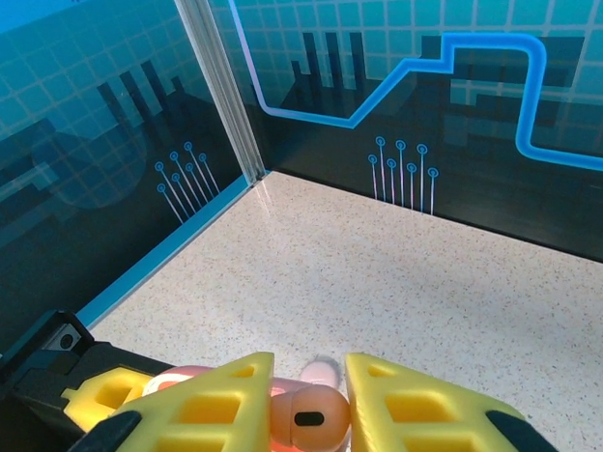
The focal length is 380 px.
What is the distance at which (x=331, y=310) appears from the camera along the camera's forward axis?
55.4cm

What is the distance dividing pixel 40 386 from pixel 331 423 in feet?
0.353

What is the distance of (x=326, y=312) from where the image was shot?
55.5cm

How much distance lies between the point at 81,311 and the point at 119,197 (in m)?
0.219

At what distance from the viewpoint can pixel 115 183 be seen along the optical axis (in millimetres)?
674

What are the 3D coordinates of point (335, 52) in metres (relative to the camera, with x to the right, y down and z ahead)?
(0.052, -0.265, 0.578)

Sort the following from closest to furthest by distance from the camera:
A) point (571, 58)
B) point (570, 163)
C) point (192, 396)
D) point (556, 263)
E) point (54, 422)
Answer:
1. point (192, 396)
2. point (54, 422)
3. point (571, 58)
4. point (570, 163)
5. point (556, 263)

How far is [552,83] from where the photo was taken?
1.386ft

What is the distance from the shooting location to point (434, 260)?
0.580 m

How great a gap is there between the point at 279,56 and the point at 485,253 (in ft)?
1.532

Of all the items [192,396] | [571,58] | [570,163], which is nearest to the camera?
[192,396]

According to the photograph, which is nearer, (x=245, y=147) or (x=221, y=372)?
(x=221, y=372)

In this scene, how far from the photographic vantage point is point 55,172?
595mm

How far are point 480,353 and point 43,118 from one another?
27.20 inches

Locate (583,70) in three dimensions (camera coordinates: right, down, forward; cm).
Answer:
(30.0, -16.5, 39.8)

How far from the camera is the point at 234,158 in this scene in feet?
2.854

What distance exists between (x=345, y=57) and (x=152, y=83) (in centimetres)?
34.6

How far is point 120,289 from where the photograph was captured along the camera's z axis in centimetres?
70.3

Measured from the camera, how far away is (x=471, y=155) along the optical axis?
0.541 m

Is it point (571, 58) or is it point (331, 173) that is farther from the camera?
point (331, 173)

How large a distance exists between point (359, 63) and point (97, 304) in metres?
0.613

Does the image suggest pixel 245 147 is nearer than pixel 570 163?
No

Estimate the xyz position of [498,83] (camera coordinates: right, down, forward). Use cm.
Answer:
(24.1, -17.4, 45.9)
